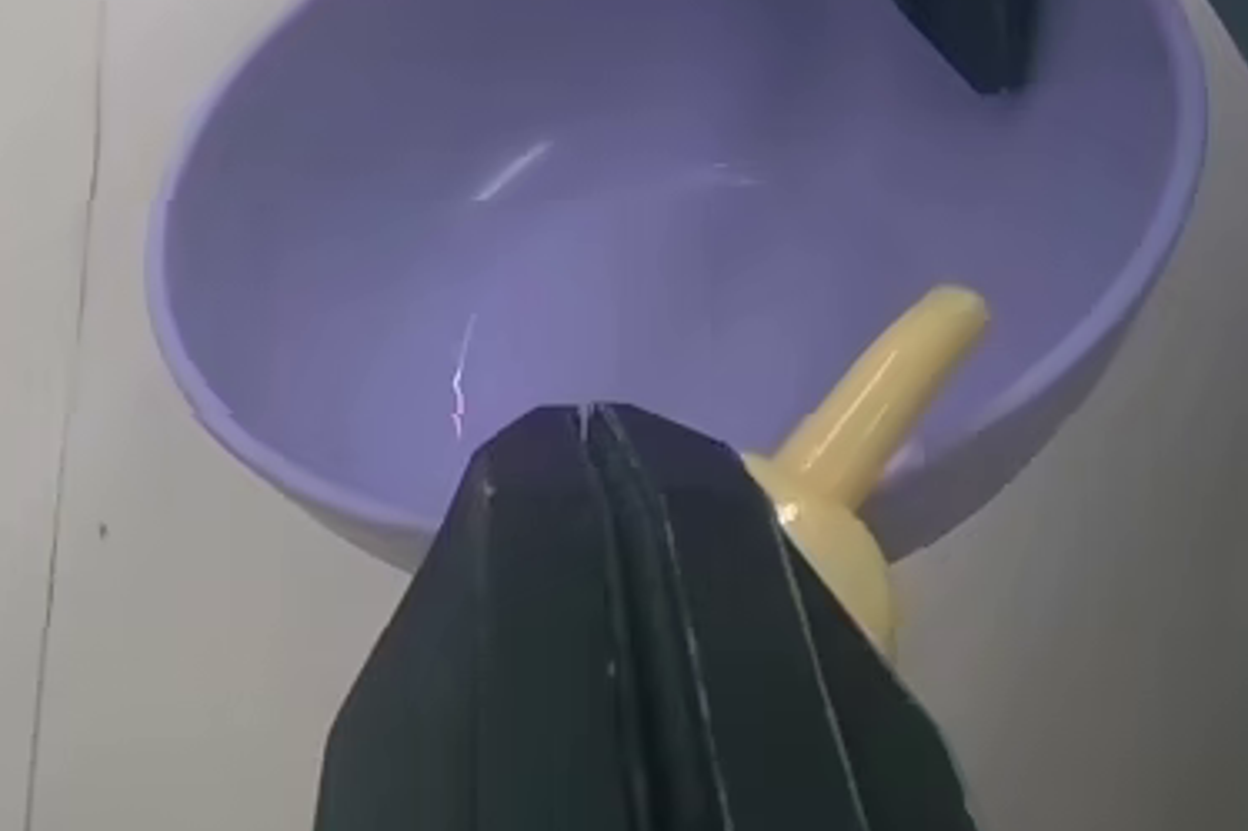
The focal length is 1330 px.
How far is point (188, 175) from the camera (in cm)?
19.3
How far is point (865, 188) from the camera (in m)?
0.205
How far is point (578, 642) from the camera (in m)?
0.065
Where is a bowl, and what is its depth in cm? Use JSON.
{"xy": [618, 135], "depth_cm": 22.8}
